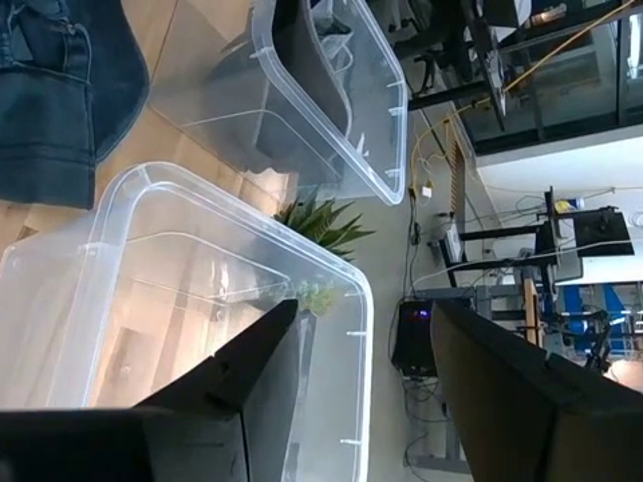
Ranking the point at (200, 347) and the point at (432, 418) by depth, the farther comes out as the point at (432, 418).
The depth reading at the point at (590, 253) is 326.9 centimetres.
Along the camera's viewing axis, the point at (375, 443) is 256.5 centimetres out.
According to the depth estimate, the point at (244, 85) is 33.7 centimetres from the camera.
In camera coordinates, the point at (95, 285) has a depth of 17.7 centimetres.
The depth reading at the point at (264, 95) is 33.5 centimetres.
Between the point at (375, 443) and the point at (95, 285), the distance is 270.1 centimetres.
